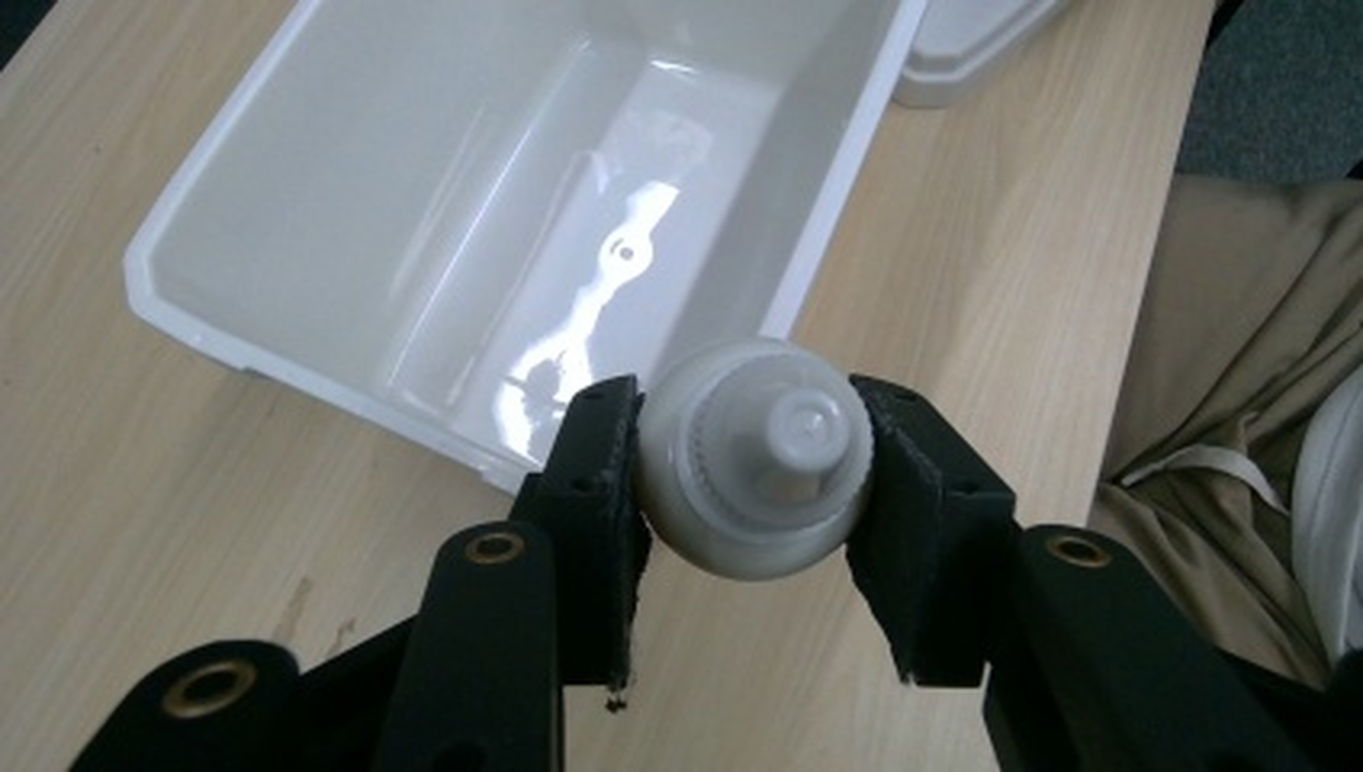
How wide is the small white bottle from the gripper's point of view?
2.8 centimeters

